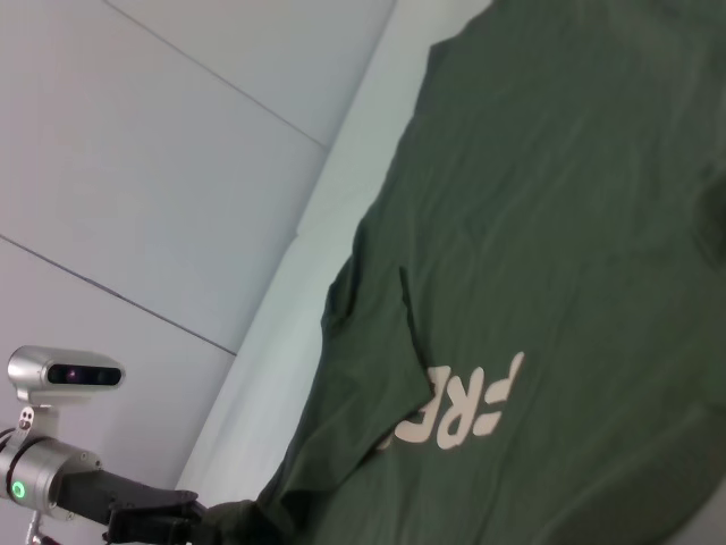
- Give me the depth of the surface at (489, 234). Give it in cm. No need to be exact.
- Somewhere near 47 centimeters.
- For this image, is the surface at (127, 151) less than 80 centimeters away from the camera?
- no
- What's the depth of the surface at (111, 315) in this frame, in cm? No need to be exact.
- 95 centimeters from the camera.
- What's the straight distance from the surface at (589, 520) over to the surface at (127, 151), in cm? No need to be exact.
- approx 91 centimeters
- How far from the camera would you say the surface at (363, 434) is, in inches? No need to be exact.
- Its depth is about 19 inches.
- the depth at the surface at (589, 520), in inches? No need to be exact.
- About 11 inches.
